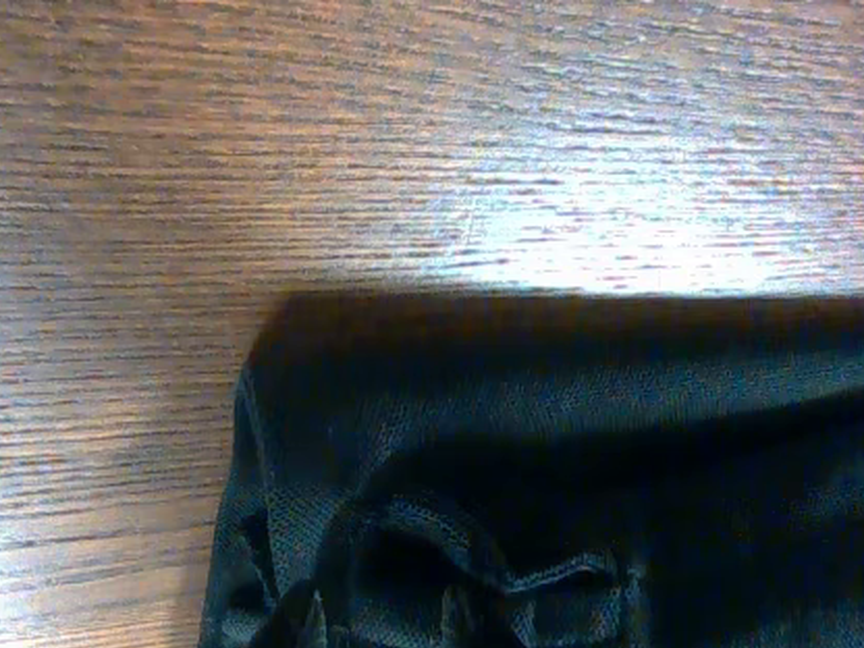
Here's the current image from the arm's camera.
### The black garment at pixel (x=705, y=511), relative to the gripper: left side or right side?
Right.

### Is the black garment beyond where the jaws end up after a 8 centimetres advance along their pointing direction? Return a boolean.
False

